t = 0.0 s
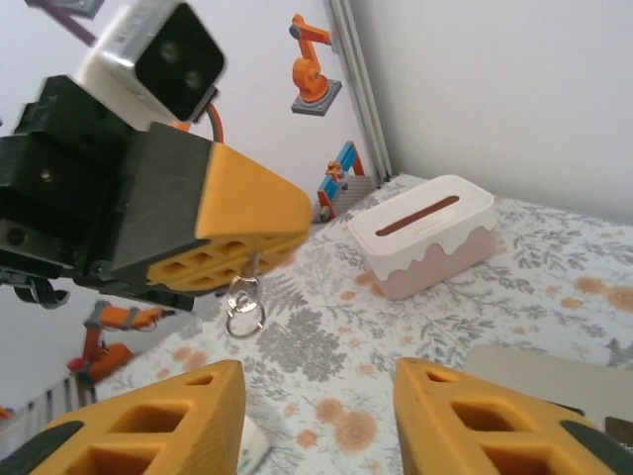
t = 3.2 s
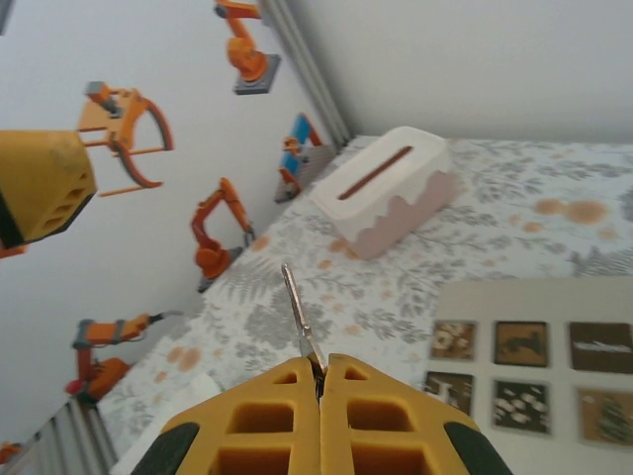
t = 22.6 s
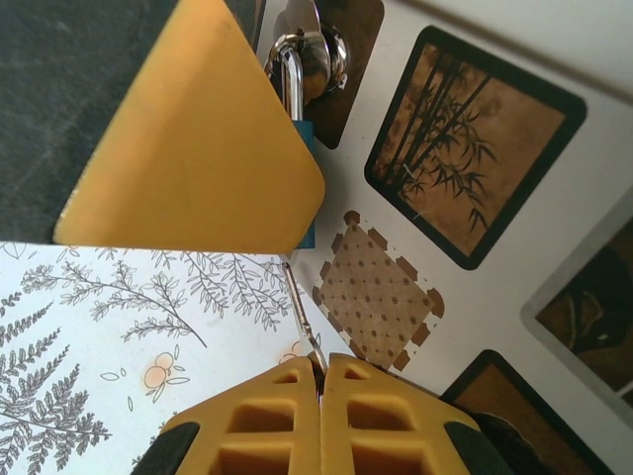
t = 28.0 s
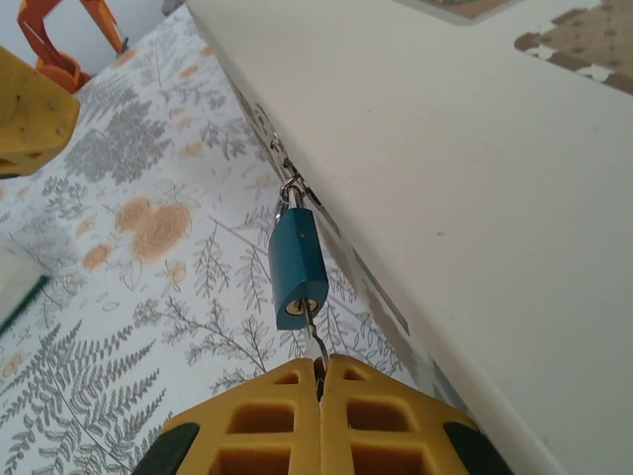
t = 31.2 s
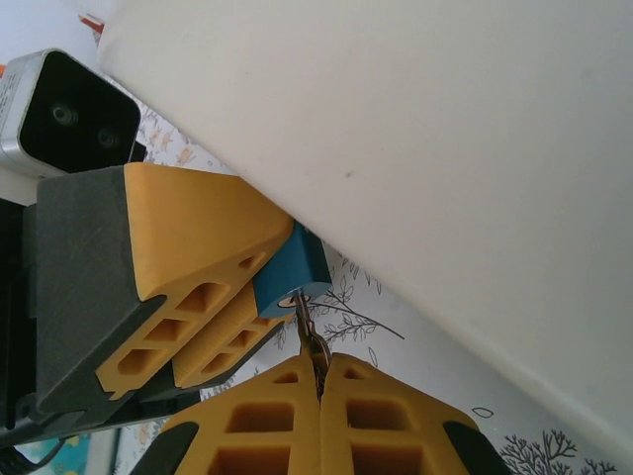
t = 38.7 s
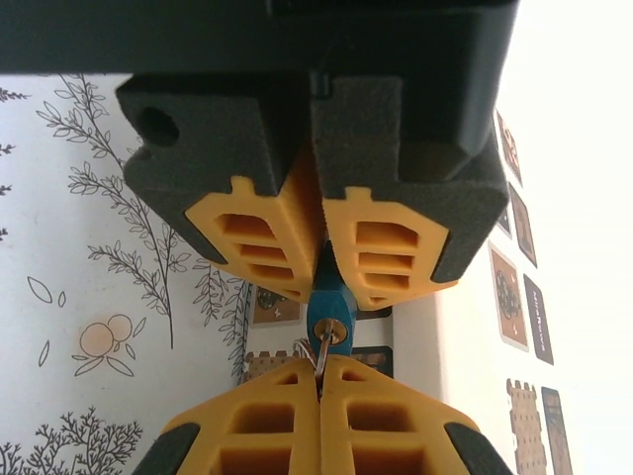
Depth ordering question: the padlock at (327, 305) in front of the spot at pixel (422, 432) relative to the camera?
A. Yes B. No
B.
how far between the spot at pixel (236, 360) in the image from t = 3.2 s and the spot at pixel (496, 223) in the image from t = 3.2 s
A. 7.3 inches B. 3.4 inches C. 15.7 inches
C.
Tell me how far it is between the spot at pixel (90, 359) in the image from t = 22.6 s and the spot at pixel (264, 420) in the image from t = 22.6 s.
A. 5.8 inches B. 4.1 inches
A.
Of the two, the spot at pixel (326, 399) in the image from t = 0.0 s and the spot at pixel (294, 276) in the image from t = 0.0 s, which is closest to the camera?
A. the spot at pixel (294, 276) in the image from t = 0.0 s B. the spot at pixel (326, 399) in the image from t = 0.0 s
B.
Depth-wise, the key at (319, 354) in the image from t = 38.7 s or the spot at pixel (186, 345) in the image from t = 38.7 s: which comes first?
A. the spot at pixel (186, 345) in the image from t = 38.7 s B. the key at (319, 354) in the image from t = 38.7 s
B.
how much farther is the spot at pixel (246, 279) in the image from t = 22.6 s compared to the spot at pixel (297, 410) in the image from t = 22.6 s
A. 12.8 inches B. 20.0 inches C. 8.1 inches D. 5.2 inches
D.
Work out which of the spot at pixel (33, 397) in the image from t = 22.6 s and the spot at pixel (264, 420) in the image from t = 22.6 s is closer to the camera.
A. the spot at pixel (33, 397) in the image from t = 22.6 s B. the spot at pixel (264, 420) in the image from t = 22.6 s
B.
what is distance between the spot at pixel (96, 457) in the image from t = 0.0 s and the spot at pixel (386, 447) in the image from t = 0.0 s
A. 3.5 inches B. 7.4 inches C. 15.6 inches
C.
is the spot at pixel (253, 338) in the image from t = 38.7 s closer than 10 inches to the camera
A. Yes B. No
A.
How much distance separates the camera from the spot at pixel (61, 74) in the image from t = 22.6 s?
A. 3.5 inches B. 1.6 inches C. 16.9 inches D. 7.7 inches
B.
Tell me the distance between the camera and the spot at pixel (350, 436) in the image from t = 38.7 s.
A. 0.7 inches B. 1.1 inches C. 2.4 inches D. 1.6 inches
C.
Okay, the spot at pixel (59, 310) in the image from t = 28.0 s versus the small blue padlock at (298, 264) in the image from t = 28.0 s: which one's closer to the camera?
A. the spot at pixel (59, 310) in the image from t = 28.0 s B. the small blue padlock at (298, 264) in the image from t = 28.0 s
B.
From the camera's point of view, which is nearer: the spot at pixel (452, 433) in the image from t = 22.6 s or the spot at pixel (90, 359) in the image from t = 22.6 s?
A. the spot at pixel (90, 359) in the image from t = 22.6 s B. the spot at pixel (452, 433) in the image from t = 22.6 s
B.
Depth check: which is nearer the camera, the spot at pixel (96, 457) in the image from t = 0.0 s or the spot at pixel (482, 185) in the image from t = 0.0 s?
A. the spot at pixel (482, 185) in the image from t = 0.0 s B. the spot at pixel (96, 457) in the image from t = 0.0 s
B.
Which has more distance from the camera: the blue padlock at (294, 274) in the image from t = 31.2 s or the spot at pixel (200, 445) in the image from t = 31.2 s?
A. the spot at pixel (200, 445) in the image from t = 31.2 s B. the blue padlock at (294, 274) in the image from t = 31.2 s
B.
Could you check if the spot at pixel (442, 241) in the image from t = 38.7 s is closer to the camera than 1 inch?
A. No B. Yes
A.
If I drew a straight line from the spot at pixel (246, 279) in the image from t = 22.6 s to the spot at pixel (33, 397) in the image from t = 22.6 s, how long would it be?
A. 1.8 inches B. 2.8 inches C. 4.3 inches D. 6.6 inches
C.
